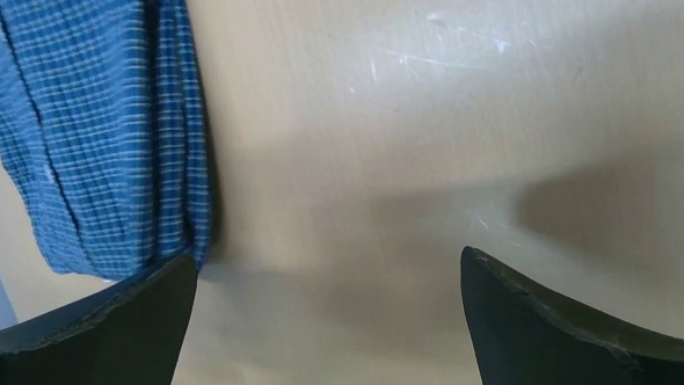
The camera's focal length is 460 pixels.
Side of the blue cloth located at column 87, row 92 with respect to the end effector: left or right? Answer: Left, that's it.
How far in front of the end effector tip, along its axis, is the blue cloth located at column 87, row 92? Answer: 12.5 centimeters forward.
